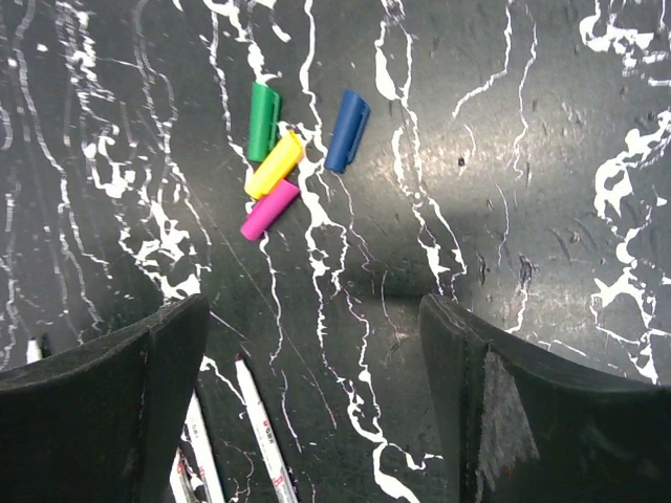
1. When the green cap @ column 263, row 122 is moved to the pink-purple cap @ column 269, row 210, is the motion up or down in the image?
Down.
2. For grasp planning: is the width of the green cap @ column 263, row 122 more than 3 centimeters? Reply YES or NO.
NO.
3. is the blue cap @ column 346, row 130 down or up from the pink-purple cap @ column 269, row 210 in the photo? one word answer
Up.
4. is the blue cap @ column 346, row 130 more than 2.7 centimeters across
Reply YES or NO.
NO.
